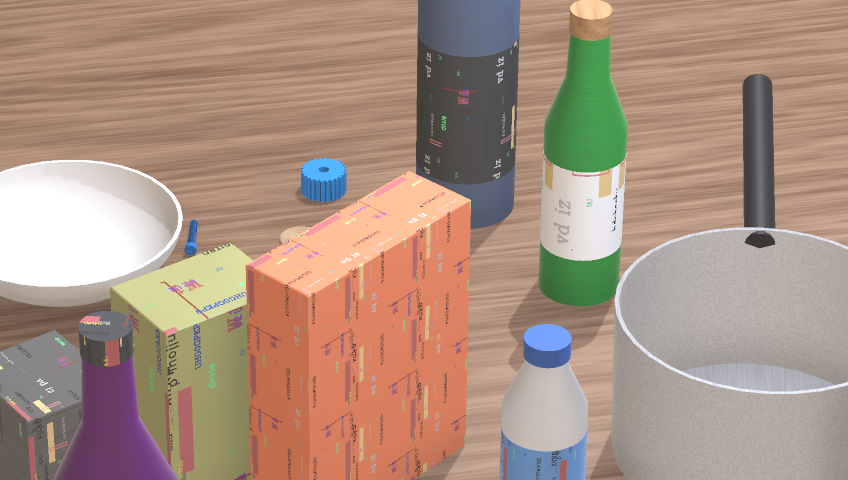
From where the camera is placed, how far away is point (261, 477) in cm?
201.6

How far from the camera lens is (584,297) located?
2252mm

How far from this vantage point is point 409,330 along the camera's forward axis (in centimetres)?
200.4

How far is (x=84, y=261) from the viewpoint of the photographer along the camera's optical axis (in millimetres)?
2292

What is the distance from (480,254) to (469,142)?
0.085 metres

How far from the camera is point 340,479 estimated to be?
200.7 cm

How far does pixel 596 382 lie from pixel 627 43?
49.9 centimetres

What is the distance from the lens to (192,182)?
94.35 inches

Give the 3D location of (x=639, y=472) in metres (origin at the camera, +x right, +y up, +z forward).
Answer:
(0.144, -0.156, 2.060)

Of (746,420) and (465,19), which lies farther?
(465,19)

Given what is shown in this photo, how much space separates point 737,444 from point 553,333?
6.21 inches

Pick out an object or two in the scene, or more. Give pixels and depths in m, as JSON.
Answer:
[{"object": "bottle", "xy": [544, 412], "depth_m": 1.925}, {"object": "box", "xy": [362, 339], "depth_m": 1.967}]

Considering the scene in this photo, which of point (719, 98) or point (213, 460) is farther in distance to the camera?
point (719, 98)

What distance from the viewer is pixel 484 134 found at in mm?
2301

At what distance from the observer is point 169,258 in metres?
2.304

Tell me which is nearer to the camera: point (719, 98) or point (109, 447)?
point (109, 447)

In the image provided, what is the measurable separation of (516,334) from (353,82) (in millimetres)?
387

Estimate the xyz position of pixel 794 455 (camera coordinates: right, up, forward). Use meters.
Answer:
(0.241, -0.140, 1.996)
